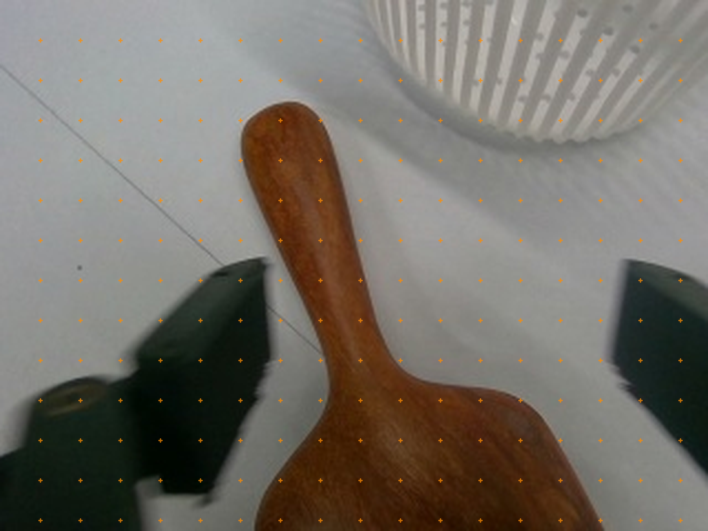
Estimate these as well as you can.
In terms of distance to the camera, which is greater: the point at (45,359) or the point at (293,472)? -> point at (45,359)
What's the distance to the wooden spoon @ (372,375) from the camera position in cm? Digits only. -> 12.8
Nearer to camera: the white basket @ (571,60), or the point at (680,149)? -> white basket @ (571,60)
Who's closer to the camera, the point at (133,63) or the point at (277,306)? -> point at (277,306)
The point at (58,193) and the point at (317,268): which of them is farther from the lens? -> point at (58,193)
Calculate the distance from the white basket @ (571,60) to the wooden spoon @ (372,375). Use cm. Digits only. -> 9.4
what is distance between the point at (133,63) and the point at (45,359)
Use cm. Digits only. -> 11.7
